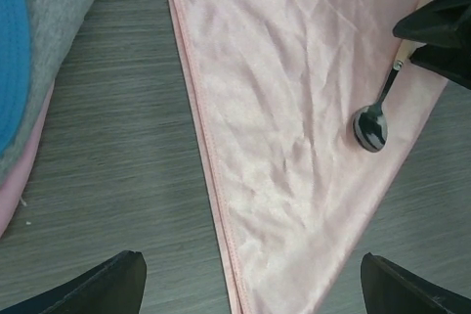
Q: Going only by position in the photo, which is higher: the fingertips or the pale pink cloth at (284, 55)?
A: In the photo, the pale pink cloth at (284, 55) appears higher than the fingertips.
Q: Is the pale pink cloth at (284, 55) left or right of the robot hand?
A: right
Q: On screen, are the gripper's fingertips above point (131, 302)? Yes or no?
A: Yes.
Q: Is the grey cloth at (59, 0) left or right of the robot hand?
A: left
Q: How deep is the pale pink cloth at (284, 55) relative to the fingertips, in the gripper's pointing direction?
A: The pale pink cloth at (284, 55): 23.7 cm.
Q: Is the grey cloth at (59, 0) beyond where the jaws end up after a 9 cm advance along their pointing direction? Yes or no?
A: Yes
